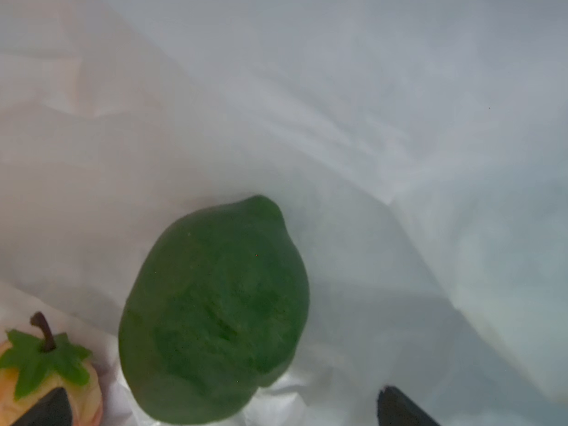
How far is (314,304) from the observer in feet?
0.51

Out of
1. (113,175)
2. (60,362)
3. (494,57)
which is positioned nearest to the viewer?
(60,362)

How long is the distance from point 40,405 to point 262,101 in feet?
0.51

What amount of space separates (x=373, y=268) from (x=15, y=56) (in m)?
0.23

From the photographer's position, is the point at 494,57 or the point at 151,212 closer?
the point at 151,212

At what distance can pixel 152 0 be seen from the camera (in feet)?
0.58

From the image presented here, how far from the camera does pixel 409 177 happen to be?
170 mm

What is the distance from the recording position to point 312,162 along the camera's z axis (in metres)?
0.17

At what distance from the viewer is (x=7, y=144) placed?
15.5 cm

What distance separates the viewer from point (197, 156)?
16.4 cm

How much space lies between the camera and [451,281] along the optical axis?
163 mm

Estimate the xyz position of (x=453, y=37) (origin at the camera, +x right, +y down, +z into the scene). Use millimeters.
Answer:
(84, -84, 185)

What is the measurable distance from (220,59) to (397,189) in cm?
11.5

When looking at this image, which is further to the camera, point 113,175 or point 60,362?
point 113,175

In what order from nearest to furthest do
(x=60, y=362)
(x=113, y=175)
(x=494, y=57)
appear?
(x=60, y=362), (x=113, y=175), (x=494, y=57)

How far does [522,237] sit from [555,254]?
0.049 feet

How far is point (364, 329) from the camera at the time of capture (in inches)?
6.12

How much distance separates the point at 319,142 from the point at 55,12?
0.576ft

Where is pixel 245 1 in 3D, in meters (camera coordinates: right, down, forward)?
(-0.024, -0.112, 0.181)

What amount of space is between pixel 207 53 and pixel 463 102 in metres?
0.14

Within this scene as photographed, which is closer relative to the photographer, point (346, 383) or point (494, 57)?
point (346, 383)

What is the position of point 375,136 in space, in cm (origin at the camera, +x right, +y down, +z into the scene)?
(4.4, -3.6, 17.3)

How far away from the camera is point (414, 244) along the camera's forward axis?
6.47 inches
